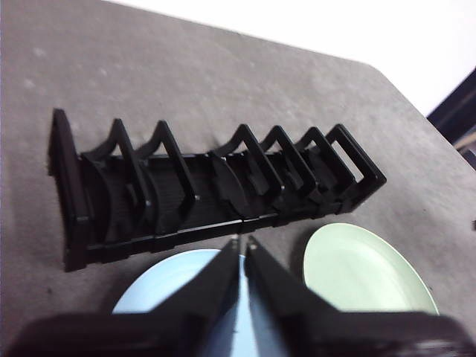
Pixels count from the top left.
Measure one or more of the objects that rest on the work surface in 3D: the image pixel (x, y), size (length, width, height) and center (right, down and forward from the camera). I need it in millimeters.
- black dish rack: [118, 201]; [458, 123, 78]; [32, -3, 426] mm

